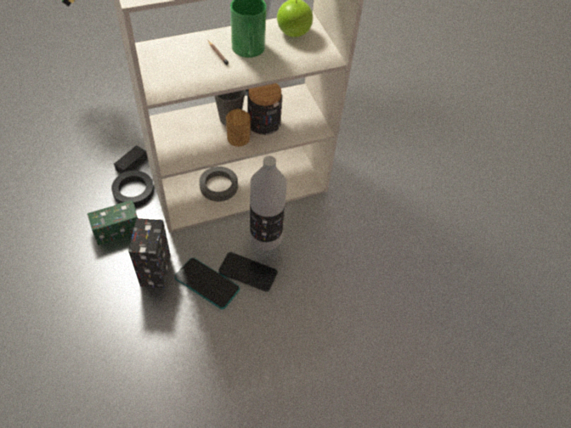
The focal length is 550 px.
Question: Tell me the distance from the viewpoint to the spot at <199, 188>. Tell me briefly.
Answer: Approximately 5.1 feet.

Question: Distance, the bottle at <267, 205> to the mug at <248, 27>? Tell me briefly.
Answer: Estimated: 1.3 feet.

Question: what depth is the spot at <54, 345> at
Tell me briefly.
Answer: Depth: 4.2 feet.

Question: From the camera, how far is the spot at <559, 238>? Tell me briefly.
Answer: It's roughly 5.1 feet from the lens.

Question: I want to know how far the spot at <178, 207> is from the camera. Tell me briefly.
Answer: Its depth is about 5.0 feet.

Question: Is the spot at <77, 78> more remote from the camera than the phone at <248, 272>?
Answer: yep

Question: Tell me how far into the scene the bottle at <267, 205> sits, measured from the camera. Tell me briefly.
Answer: 4.3 feet.

